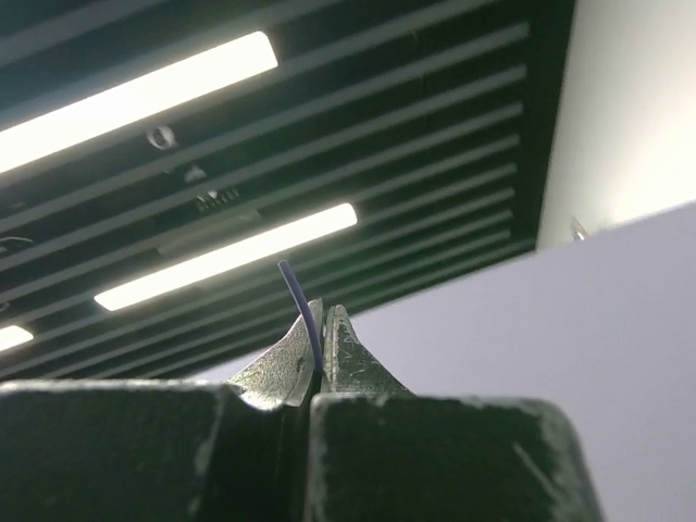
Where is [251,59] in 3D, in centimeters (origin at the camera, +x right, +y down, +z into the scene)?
(-28.5, -61.6, 127.5)

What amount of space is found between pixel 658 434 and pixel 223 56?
134.8 cm

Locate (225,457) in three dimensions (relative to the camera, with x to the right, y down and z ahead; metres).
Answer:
(-0.011, 0.017, 0.038)

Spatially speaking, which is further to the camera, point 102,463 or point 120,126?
point 120,126

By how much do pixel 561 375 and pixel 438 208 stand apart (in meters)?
1.40

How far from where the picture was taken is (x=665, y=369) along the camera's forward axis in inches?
24.98

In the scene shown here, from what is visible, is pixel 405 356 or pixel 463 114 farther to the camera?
pixel 463 114

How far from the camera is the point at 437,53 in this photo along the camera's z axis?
1.40 metres

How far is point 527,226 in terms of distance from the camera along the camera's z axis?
2261 millimetres

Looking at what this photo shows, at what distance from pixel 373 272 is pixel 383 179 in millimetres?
579

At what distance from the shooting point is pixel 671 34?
1088 mm

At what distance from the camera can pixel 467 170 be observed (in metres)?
1.90

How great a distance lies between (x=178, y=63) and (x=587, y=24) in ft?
4.30

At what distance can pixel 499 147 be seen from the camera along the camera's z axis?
1.80m

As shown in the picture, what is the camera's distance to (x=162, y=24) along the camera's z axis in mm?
1204

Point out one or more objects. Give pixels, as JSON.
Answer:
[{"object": "bluish cable", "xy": [296, 295]}]

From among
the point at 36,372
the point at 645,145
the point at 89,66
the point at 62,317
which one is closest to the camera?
the point at 89,66

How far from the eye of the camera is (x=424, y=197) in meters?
1.88
